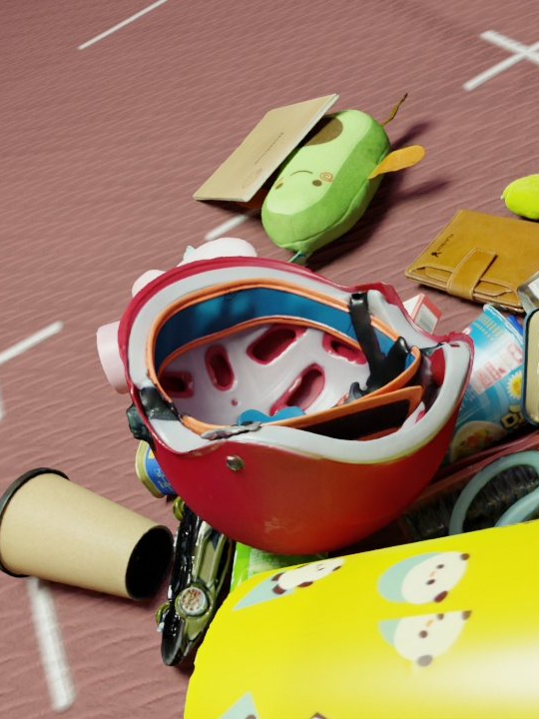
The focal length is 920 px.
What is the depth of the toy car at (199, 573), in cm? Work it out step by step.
Edges: (194, 513), (169, 666)
Real size: about 11.7 cm
Apparent size = sqrt((194 - 169)^2 + (666 - 513)^2) = 155 px
Distance = focal length * real size / apparent size = 920 * 11.7 / 155 = 69.4 cm
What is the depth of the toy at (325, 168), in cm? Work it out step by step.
Edges: (266, 232), (406, 94)
Real size: about 20.7 cm
Apparent size = sqrt((406 - 266)^2 + (232 - 94)^2) = 197 px
Distance = focal length * real size / apparent size = 920 * 20.7 / 197 = 96.7 cm
